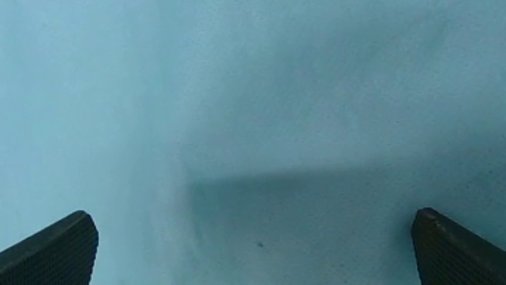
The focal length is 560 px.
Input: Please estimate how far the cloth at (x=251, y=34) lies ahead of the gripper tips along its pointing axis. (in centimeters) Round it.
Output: 5 cm.
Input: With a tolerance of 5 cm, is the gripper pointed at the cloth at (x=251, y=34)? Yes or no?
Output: Yes.
